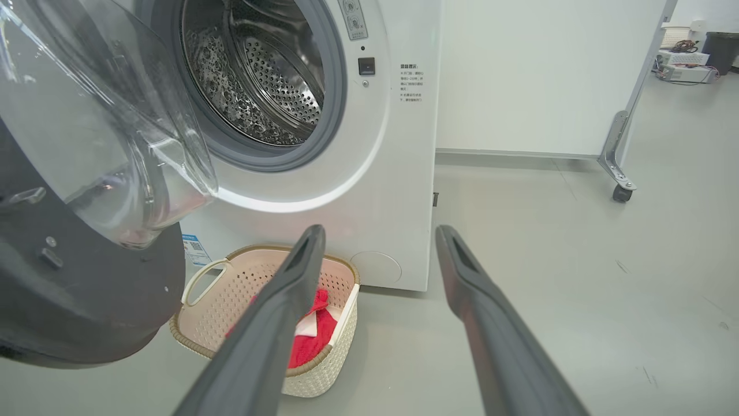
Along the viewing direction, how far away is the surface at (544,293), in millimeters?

approximately 586mm

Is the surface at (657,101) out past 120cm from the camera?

yes

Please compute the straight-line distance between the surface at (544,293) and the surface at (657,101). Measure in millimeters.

approximately 1739mm

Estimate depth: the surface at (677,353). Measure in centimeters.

approximately 46.0cm

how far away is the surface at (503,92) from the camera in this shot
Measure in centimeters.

approximately 86.0cm

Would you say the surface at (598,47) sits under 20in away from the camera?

no

